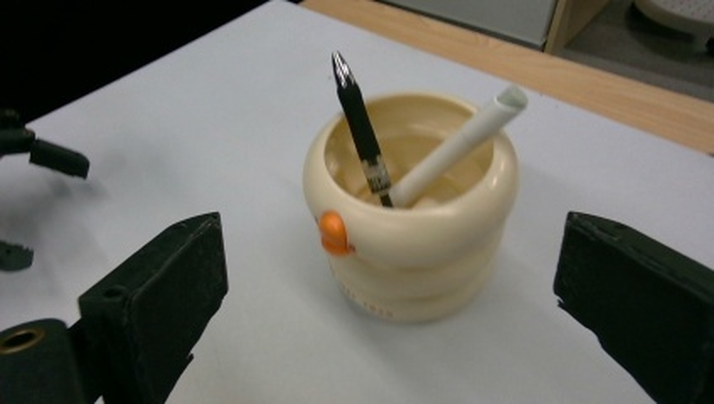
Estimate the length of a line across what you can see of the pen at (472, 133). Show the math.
Real span ≈ 7.7 cm
Edge pixels: (391, 200), (523, 93)
Span in pixels = sqrt((523 - 391)^2 + (200 - 93)^2) = 170 px
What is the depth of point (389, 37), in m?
0.465
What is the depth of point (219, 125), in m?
0.362
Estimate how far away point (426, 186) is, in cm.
18.1
